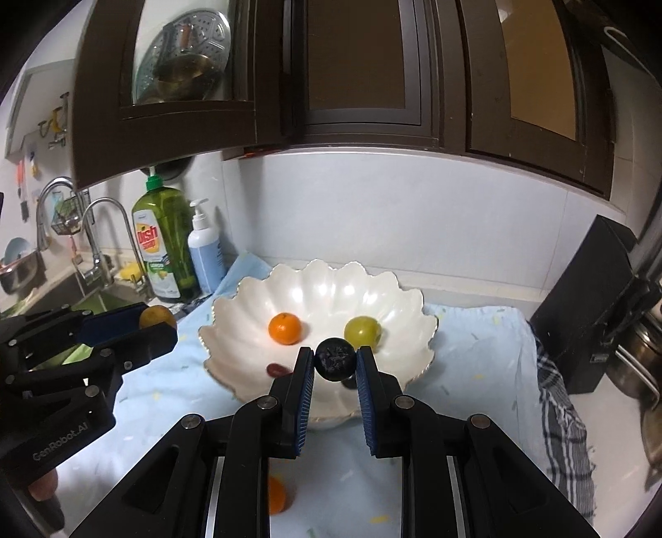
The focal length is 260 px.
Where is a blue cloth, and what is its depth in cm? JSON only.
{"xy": [483, 366], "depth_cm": 28.5}
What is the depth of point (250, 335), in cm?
33.9
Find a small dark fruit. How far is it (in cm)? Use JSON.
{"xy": [334, 355], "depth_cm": 11.8}
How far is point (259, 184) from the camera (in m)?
0.392
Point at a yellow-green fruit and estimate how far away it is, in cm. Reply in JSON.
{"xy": [362, 329], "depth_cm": 30.4}
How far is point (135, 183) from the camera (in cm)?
45.1
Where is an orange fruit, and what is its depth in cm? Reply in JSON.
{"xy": [284, 325], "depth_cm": 32.6}
